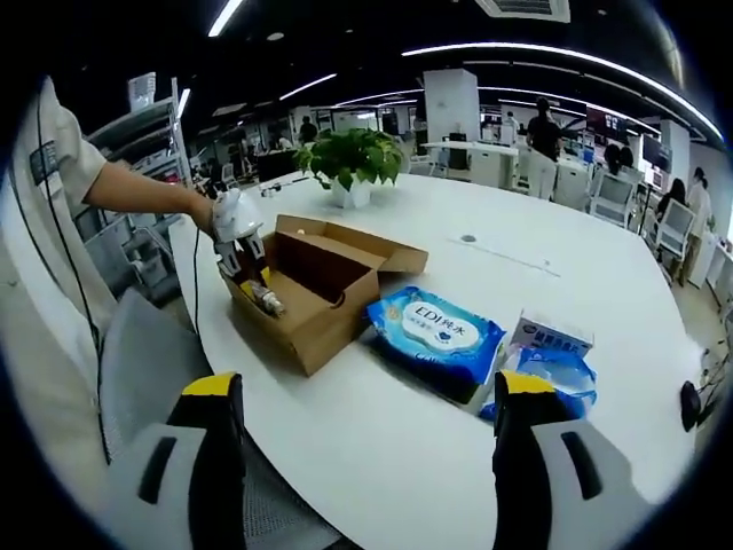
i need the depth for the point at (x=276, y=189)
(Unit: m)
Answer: 1.30 metres
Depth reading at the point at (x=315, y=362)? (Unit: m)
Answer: 0.30 metres
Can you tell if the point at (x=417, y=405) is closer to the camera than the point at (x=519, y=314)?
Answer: Yep
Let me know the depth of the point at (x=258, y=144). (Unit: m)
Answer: 5.17 metres
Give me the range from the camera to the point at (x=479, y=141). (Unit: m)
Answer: 4.41 metres
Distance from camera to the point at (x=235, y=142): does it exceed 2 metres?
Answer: Yep
